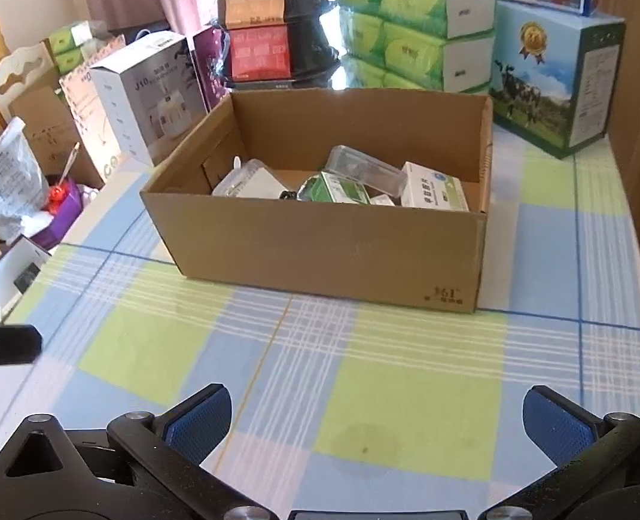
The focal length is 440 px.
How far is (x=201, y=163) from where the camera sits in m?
0.52

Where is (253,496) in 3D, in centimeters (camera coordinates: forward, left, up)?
(32.9, 5.9, -19.2)

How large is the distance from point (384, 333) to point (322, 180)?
0.18m

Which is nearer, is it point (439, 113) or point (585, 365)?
point (585, 365)

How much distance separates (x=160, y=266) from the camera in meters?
0.55

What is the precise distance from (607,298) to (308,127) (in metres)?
0.42

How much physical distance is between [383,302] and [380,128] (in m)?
0.23

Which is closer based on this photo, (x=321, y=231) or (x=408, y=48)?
(x=321, y=231)

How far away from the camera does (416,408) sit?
0.36m

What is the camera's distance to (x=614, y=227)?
0.46m

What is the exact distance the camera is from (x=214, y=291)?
50.3 centimetres

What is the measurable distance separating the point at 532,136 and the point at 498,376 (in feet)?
1.30

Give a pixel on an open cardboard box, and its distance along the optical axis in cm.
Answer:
(331, 257), 41.4 cm

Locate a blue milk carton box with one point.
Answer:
(558, 77)

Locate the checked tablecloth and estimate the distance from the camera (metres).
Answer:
[415,394], 0.373 metres

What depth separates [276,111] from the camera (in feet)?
1.85

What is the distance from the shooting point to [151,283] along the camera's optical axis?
1.736ft

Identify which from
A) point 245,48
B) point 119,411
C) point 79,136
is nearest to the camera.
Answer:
point 119,411

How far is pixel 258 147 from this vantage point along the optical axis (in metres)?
0.62

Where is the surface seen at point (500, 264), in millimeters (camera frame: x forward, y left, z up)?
(456, -195, -3)
